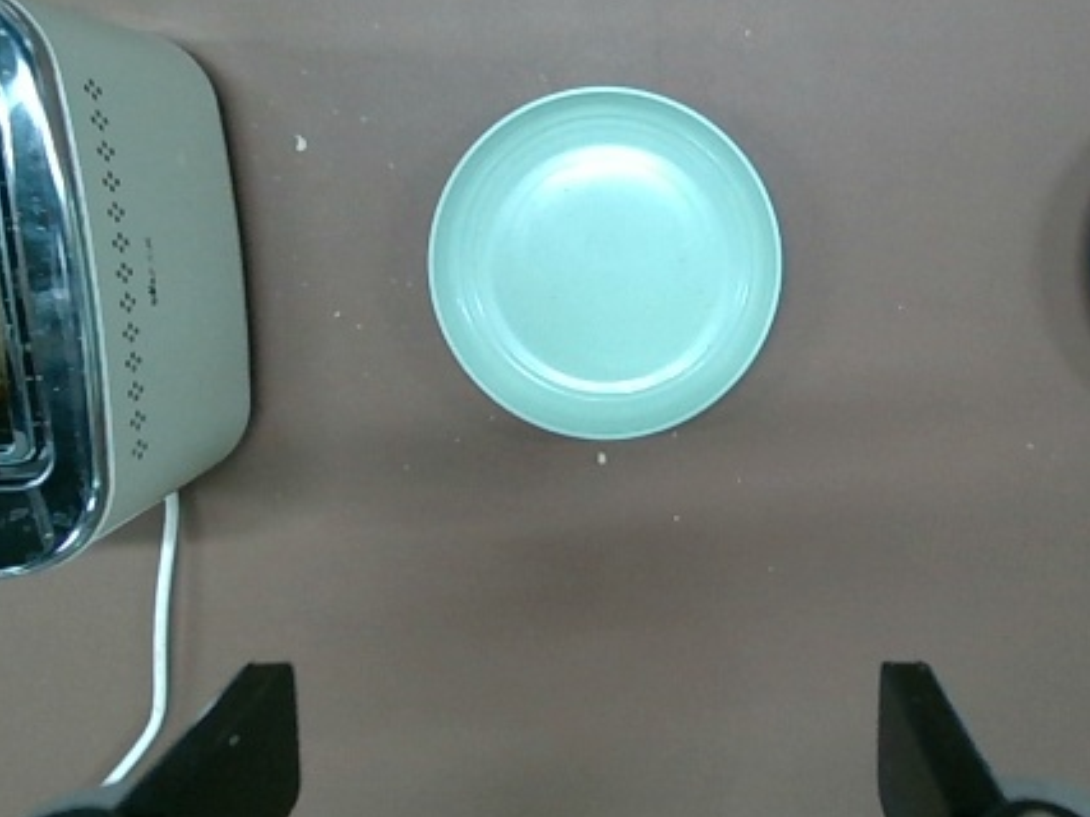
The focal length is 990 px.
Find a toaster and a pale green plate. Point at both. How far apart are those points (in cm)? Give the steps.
Toaster: at (88, 121), depth ≈ 41.2 cm
Pale green plate: at (603, 233), depth ≈ 56.8 cm
Gap in the image plane ≈ 21.1 cm
Depth gap = 56.8 - 41.2 = 15.6 cm
Straight-line distance = √(gap in the image plane² + depth gap²) = √(21.1² + 15.6²) = 26.2 cm
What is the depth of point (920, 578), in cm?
60.4
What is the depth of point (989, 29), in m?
0.564
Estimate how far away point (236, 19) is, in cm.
55.6
